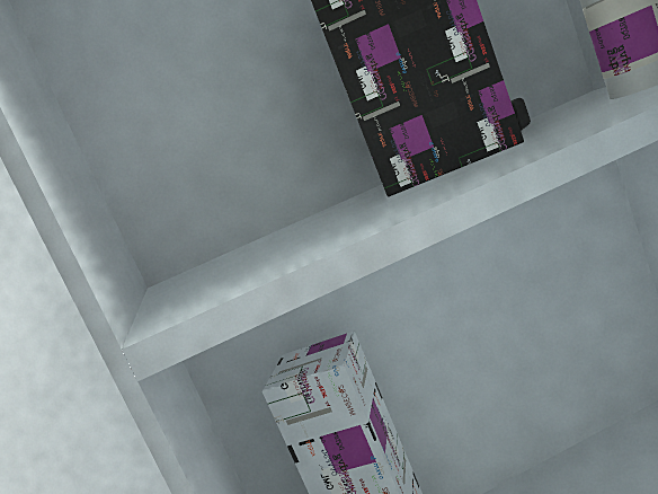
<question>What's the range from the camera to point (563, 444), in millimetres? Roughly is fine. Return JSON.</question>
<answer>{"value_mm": 587}</answer>
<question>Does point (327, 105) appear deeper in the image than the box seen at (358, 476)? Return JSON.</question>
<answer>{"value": true}</answer>
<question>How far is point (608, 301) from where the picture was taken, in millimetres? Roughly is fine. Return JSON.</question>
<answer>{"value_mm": 587}</answer>
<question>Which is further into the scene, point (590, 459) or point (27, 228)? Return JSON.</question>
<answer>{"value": "point (590, 459)"}</answer>
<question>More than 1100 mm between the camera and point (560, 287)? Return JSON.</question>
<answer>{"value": false}</answer>
